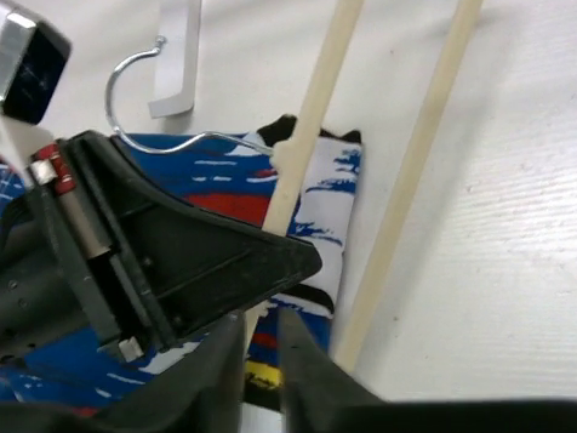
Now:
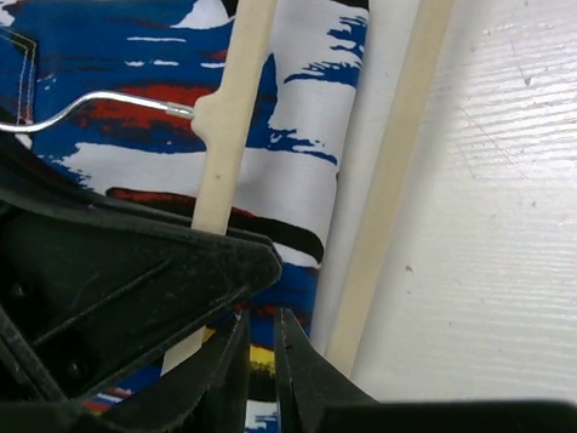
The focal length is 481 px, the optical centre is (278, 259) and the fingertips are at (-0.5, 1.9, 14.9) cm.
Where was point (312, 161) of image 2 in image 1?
[324, 243]
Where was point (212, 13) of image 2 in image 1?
[254, 146]
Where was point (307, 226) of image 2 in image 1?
[321, 287]
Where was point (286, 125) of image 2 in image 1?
[307, 220]
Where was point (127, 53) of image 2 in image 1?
[194, 172]
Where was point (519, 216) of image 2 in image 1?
[468, 279]
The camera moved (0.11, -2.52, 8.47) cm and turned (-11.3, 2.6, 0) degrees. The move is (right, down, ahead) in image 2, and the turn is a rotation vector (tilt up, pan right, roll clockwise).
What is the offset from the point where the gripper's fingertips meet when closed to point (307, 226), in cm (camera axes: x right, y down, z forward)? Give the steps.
Same point in image 1: (321, 287)
Lens distortion: small
Corrected for the turn = (321, 287) rotated by (11.3, -2.6, 0) degrees = (299, 192)
Parallax in y = 192 - 226 = -34 px
Pixels from centre = 192 - 259 = -67 px
Depth = (focal length * move down - pixels from centre * move ahead) / parallax = (481 * (-2.52) - (-67) * 8.47) / (-34) = (-1212.12 - (-567.49)) / (-34) = -644.63 / (-34) = 19.0 cm
Right of the camera = (x - centre x) * depth / focal length = (307 - 278) * 19.0 / 481 = 1.1 cm
Down from the camera = (y - centre y) * depth / focal length = (226 - 259) * 19.0 / 481 = -1.3 cm
From the fingertips = (right, down, depth) - fingertips = (1.1, -1.3, 19.0) - (-0.5, 1.9, 14.9) = (1.6, -3.2, 4.1) cm
Between the fingers? no
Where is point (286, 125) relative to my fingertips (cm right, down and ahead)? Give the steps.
Same point in image 1: (307, 220)
Lens distortion: small
Corrected for the turn = (307, 220) rotated by (11.3, -2.6, 0) degrees = (286, 122)
Parallax in y = 122 - 125 = -3 px, too small to triangulate
Depth ~ 19.3 cm
Right of the camera = (x - centre x) * depth / focal length = (286 - 278) * 19.3 / 481 = 0.3 cm
Down from the camera = (y - centre y) * depth / focal length = (125 - 259) * 19.3 / 481 = -5.4 cm
From the fingertips = (right, down, depth) - fingertips = (0.3, -5.4, 19.3) - (-0.5, 1.9, 14.9) = (0.8, -7.3, 4.4) cm
Between the fingers? no
